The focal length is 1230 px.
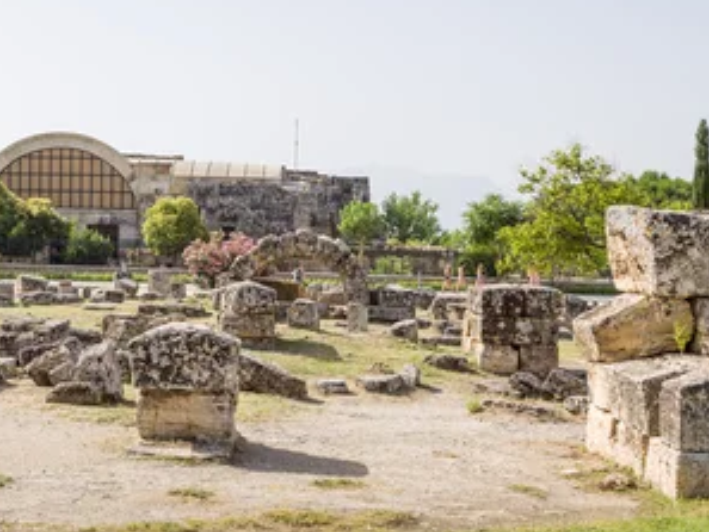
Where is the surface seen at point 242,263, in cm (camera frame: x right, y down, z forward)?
(-277, -6, 3037)

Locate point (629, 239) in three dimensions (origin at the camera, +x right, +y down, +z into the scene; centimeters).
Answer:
(319, -31, 1475)

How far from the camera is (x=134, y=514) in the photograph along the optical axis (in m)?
10.2

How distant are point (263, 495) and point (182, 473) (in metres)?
1.17

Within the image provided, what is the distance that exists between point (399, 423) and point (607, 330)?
3.34 meters

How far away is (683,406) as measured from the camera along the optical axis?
10885 millimetres

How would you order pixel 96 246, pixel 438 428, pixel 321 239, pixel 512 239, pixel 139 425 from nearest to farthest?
pixel 139 425
pixel 438 428
pixel 321 239
pixel 512 239
pixel 96 246

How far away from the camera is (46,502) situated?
34.5ft

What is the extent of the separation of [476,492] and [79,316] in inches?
730

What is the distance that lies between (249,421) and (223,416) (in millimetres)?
2352

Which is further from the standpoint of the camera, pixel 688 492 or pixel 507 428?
pixel 507 428

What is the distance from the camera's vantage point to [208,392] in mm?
13050

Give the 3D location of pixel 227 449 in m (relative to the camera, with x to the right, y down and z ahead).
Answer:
(-1.32, 1.92, 12.85)

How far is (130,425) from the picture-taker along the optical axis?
1454 centimetres

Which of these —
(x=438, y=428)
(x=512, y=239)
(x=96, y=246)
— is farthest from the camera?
(x=96, y=246)

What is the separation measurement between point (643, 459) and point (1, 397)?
8855mm

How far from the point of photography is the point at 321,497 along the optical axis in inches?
442

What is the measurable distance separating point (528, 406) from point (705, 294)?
4124 mm

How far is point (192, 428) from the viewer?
13091 millimetres

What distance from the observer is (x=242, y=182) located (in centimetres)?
6286

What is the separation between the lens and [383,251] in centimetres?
5887

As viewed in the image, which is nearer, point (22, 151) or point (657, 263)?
point (657, 263)
